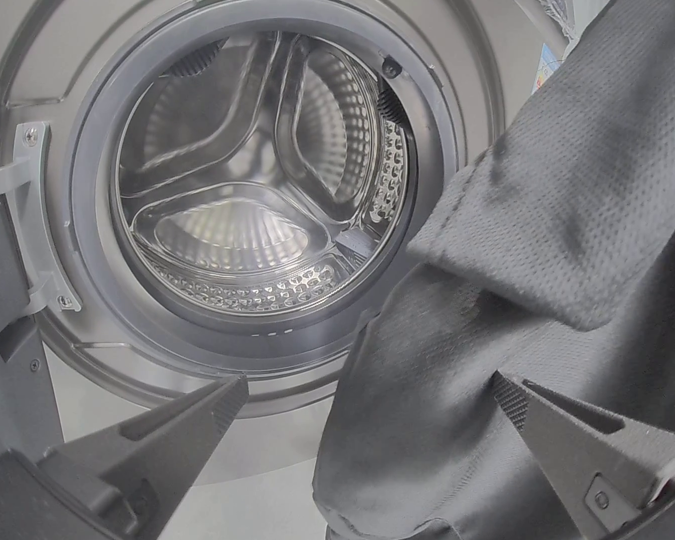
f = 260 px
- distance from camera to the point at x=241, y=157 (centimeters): 40
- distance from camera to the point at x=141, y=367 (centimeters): 20
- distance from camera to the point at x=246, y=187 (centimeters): 44
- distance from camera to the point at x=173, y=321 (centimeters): 22
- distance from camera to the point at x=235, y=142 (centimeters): 38
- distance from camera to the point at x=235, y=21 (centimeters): 10
